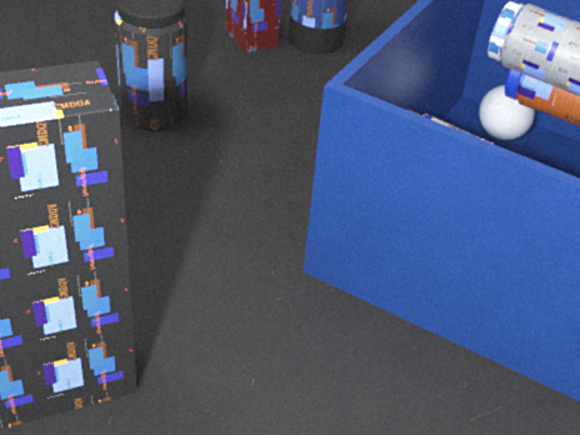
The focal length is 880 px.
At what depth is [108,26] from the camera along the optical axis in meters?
1.194

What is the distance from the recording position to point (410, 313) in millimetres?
832

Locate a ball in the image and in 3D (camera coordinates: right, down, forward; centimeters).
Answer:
(504,115), at (25.2, -12.0, 102.1)

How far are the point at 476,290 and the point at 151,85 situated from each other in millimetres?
434

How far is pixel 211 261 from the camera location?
34.70 inches

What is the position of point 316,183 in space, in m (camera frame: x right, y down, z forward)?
(0.024, -0.031, 0.801)

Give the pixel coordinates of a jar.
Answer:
(565, 53)

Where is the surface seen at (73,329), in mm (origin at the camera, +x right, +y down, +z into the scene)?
(-162, 83, 683)

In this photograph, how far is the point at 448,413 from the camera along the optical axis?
30.05 inches

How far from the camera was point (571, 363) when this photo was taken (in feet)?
2.492

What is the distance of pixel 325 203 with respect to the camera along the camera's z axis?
809mm

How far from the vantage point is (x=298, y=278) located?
0.872 meters

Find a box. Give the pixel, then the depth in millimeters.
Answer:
(253, 9), 1134 millimeters

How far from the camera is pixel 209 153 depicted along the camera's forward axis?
1.009 meters
